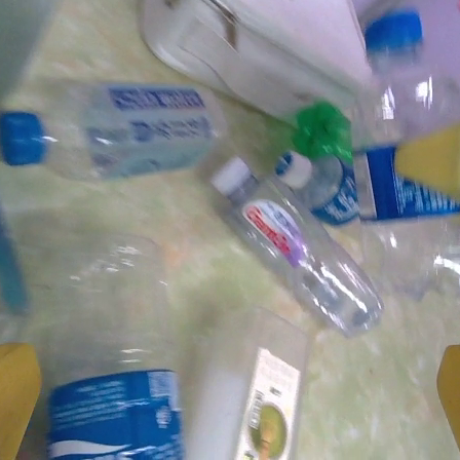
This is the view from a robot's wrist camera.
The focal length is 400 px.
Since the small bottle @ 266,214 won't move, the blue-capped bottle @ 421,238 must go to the left in the image to meet it.
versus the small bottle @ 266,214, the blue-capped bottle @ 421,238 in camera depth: closer
